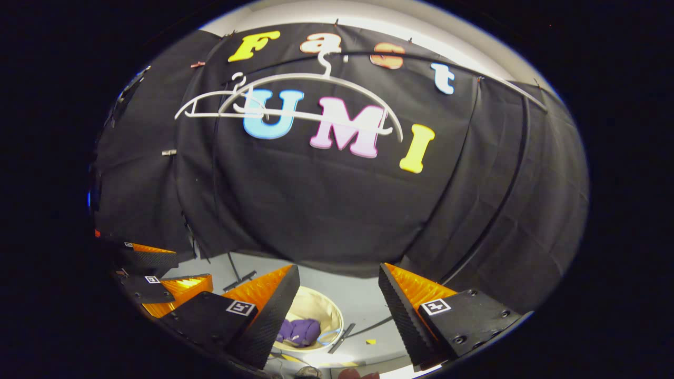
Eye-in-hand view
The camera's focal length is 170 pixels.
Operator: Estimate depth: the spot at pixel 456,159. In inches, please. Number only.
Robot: 35.1
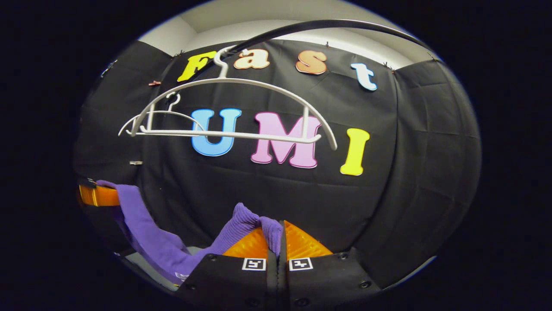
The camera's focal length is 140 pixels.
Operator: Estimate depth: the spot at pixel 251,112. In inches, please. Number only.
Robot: 27.4
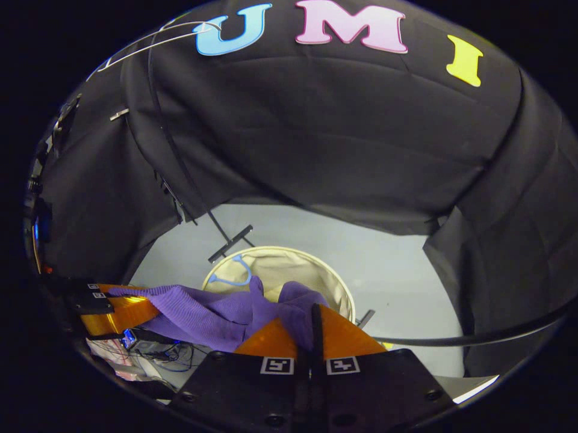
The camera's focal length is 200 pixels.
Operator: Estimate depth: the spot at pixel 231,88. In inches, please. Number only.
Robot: 21.7
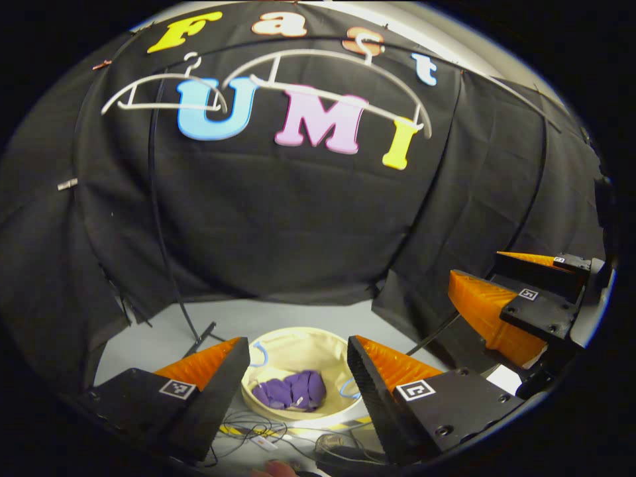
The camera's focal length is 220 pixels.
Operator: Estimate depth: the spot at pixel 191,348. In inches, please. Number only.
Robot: 31.1
